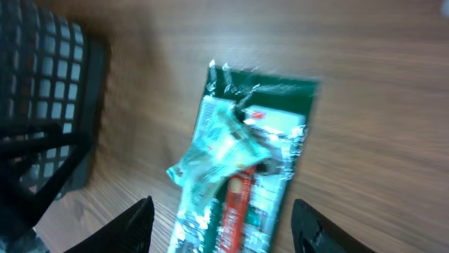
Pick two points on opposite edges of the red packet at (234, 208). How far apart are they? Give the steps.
Physical span ≈ 2.6 cm
Opposite edges: (224, 207), (246, 211)
Apparent span = √((246 − 224)² + (211 − 207)²) = 22 px
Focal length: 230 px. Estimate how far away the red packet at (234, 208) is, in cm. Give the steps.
Depth = focal length × physical span / apparent span = 230 × 2.6 / 22 = 27.2 cm
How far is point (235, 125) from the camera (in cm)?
24.4
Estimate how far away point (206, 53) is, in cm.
31.1
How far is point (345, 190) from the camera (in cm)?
21.7
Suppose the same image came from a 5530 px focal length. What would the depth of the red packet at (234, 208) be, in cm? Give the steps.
Depth = focal length × physical span / apparent span = 5530 × 2.6 / 22 = 653.5 cm
